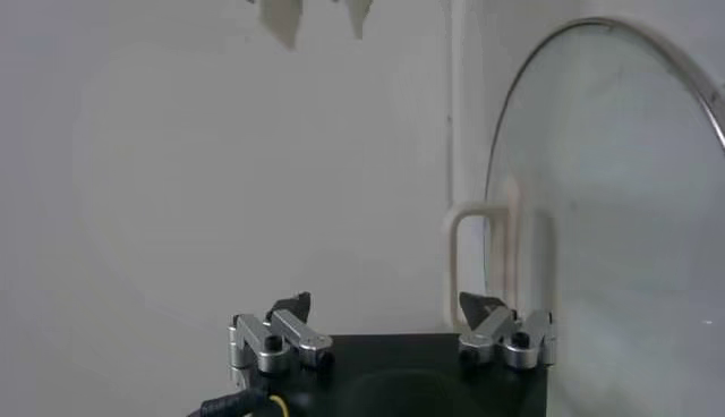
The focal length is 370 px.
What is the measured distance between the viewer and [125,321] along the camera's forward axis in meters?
0.648

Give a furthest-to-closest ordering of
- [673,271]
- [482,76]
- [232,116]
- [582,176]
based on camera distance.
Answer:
[232,116] → [482,76] → [582,176] → [673,271]

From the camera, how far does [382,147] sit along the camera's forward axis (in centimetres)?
58.9

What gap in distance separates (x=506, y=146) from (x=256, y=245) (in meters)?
0.445

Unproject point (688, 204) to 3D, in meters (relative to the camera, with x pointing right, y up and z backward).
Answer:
(0.118, 0.003, -0.135)

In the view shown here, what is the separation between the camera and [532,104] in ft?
0.846

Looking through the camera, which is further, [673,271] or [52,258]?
[52,258]

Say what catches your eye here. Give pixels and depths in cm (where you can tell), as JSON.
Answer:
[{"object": "lid handle", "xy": [480, 260], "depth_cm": 42.3}, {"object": "glass", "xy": [617, 193]}]

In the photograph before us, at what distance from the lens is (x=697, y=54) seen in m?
0.131

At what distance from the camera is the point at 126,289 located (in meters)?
0.639

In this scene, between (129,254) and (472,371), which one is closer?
(472,371)

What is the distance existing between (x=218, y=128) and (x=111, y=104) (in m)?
0.180

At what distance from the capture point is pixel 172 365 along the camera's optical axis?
2.158 ft

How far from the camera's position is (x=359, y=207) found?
604 mm

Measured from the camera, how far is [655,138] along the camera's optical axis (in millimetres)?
150

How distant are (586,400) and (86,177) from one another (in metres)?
0.736

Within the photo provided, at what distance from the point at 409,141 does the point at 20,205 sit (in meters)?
0.664

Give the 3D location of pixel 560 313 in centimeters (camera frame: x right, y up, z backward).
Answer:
(12.2, -6.3, -23.2)
